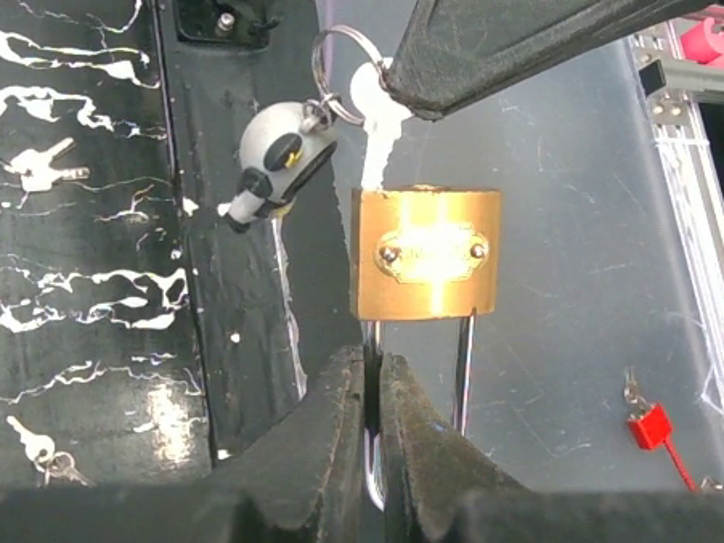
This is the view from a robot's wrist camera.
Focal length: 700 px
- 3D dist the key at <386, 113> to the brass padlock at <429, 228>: 2.9 cm
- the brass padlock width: 2.9 cm
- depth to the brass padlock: 13.2 cm
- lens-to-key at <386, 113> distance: 14.4 cm
